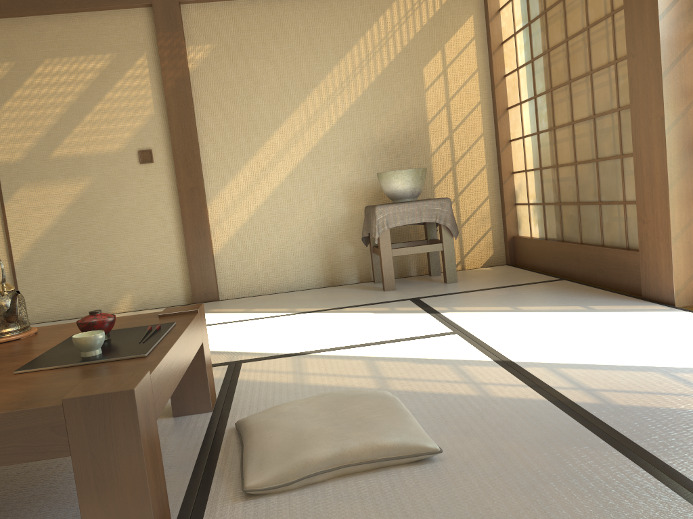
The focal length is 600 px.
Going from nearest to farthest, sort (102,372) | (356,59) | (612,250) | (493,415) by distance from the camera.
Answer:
(102,372)
(493,415)
(612,250)
(356,59)

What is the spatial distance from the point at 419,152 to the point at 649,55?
2.14 meters

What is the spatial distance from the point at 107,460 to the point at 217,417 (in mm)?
845

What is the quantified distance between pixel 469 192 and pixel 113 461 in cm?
405

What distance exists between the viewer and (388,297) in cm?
389

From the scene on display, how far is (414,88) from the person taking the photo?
4679mm

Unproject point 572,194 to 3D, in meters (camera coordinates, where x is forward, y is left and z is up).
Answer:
(3.82, -1.44, 0.41)

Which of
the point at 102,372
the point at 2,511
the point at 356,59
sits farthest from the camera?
the point at 356,59

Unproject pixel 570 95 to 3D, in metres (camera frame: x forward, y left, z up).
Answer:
(3.69, -1.38, 1.01)

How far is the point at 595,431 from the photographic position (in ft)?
5.00

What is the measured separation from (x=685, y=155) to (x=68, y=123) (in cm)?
402

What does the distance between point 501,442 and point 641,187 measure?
6.37 feet

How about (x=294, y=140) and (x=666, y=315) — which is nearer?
(x=666, y=315)

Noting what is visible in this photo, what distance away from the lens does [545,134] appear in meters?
4.10

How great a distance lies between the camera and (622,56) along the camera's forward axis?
3113mm

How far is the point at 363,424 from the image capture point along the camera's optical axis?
153 cm

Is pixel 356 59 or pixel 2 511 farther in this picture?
pixel 356 59

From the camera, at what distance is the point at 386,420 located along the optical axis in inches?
60.9

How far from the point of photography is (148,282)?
4.59m

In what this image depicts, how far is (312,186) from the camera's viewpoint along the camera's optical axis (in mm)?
4657

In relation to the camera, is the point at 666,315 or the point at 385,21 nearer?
the point at 666,315

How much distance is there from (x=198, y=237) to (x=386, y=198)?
148 cm

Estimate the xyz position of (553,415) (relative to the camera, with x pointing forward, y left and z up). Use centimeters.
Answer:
(166, -57, -43)
